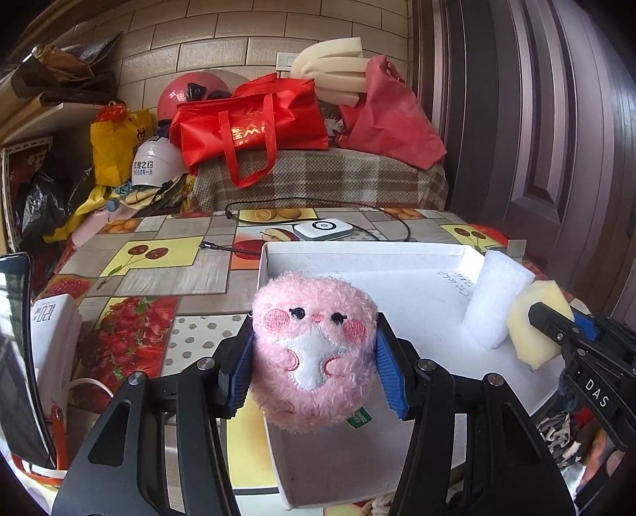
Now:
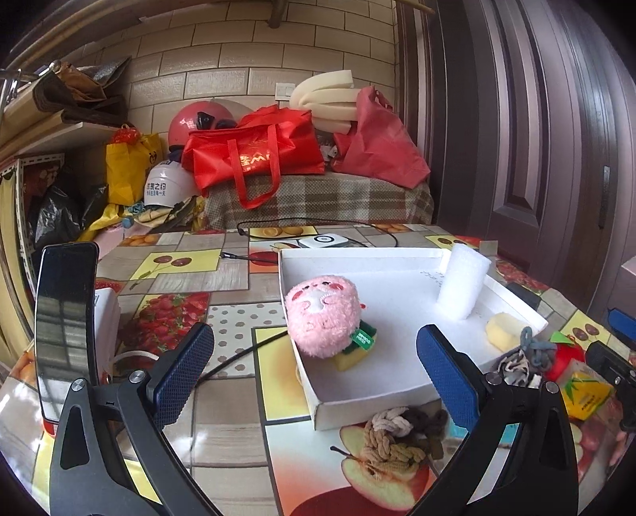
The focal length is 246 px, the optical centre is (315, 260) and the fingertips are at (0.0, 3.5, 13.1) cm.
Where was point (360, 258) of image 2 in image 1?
[366, 255]
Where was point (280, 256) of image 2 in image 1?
[264, 252]
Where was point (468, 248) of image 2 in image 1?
[503, 255]
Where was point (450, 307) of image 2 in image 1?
[479, 332]
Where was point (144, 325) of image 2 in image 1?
[103, 339]
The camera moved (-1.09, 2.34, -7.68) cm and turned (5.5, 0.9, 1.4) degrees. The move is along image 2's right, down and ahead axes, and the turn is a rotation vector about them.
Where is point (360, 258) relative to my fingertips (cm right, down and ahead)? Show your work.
In image 1: (366, 255)
Lens distortion: small
With the camera's turn undone = (366, 255) rotated by (-5.5, -0.9, -1.4) degrees = (362, 277)
Shift in y = 277 − 258 = 19 px
Pixels from centre = 277 − 260 = 17 px
Depth = (focal length × move down − pixels from centre × move ahead) ÷ shift = (246 × 2.34 − 17 × (-7.68)) ÷ 19 = (575.64 − (-130.56)) ÷ 19 = 706.2 ÷ 19 = 37.2 cm
Right of the camera = (x − centre x) × depth ÷ focal length = (360 − 315) × 37.2 ÷ 246 = 6.8 cm
Down from the camera = (y − centre y) × depth ÷ focal length = (258 − 260) × 37.2 ÷ 246 = -0.3 cm
Offset = (right, down, depth) − fingertips = (6.8, -0.3, 37.2) − (0.0, 3.5, 13.1) = (6.8, -3.8, 24.1) cm
Between the fingers? no
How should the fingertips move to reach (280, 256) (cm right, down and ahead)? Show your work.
In image 1: (264, 252)
Lens distortion: small
With the camera's turn undone = (264, 252) rotated by (-5.5, -0.9, -1.4) degrees = (260, 277)
Shift in y = 277 − 256 = 21 px
Pixels from centre = 277 − 260 = 17 px
Depth = (focal length × move down − pixels from centre × move ahead) ÷ shift = (246 × 2.34 − 17 × (-7.68)) ÷ 21 = (575.64 − (-130.56)) ÷ 21 = 706.2 ÷ 21 = 33.6 cm
Right of the camera = (x − centre x) × depth ÷ focal length = (280 − 315) × 33.6 ÷ 246 = -4.8 cm
Down from the camera = (y − centre y) × depth ÷ focal length = (256 − 260) × 33.6 ÷ 246 = -0.5 cm
Offset = (right, down, depth) − fingertips = (-4.8, -0.5, 33.6) − (0.0, 3.5, 13.1) = (-4.8, -4.0, 20.5) cm
Between the fingers? no
